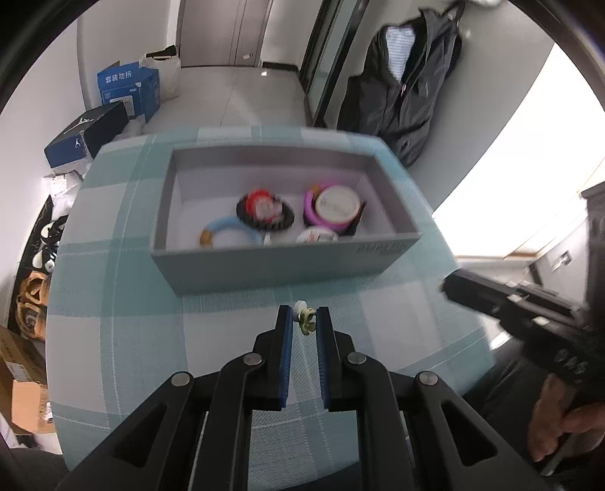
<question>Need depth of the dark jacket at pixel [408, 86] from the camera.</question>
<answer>Maybe 33.7 cm.</answer>
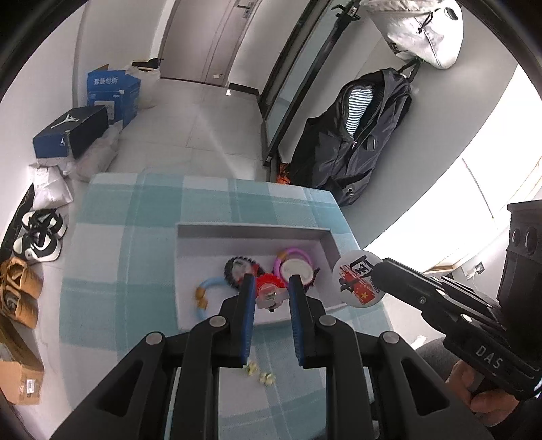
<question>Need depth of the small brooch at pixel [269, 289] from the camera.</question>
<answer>Maybe 12.9 cm.</answer>
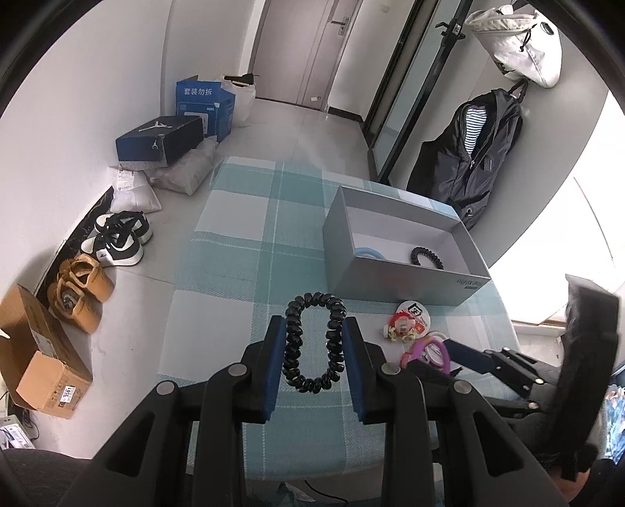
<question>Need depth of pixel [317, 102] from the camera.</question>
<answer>Maybe 202.1 cm.</answer>
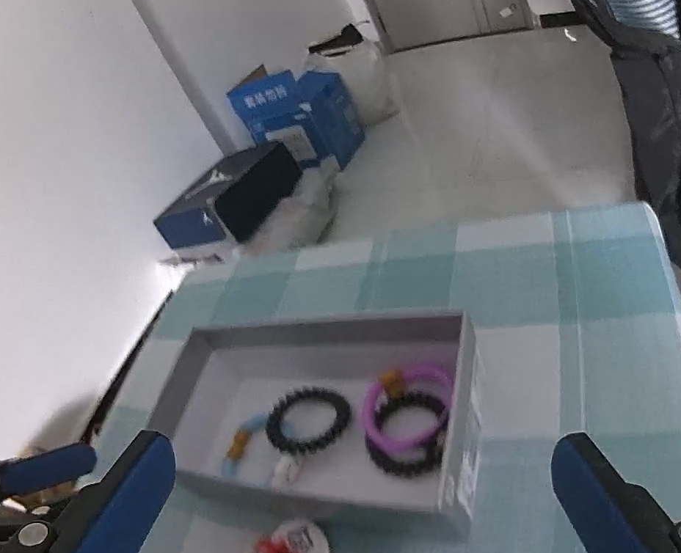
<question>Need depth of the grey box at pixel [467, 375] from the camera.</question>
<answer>Maybe 19.3 cm.</answer>
